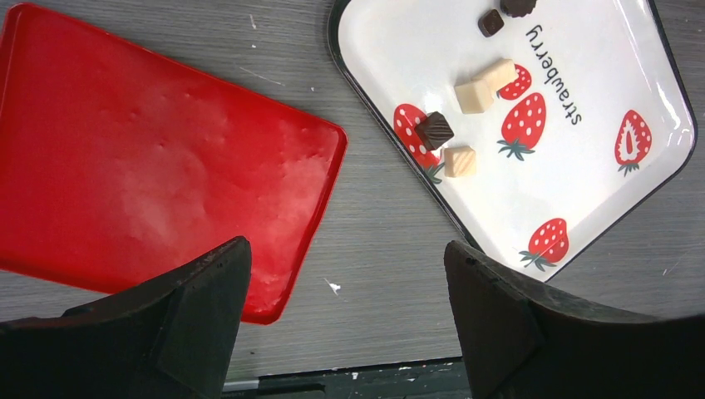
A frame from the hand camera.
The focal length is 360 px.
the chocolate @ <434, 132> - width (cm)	2.7
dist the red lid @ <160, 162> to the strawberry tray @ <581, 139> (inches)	15.8
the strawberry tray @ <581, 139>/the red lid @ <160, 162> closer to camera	red lid
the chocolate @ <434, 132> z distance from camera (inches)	12.5
